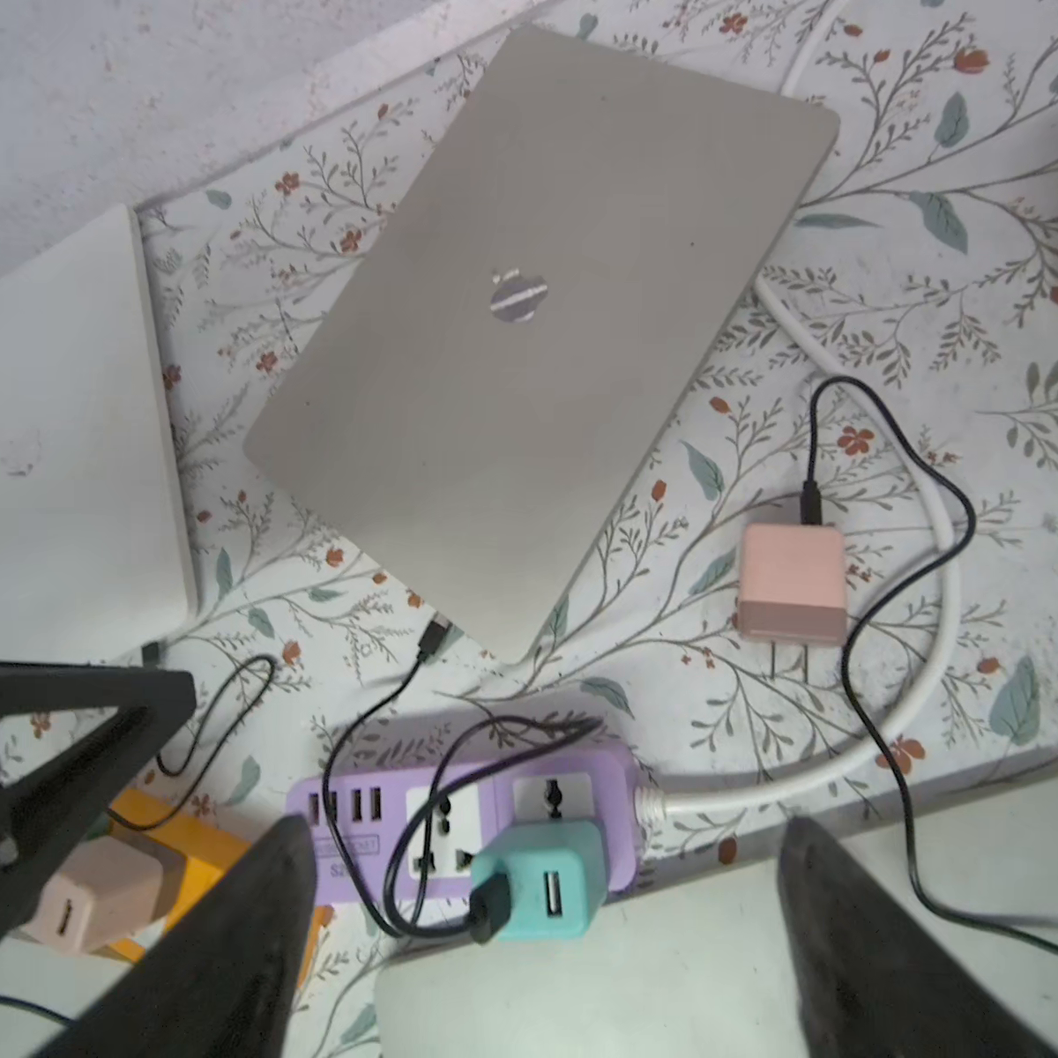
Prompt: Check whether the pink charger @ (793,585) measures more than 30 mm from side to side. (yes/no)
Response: yes

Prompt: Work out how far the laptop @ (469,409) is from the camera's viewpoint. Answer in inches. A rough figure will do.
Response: 12 in

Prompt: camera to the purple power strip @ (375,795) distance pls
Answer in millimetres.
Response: 268 mm

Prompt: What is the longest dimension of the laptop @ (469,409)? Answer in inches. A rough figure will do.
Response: 12 in

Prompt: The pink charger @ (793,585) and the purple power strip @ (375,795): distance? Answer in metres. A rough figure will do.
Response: 0.20 m

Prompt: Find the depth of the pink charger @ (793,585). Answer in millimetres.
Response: 245 mm

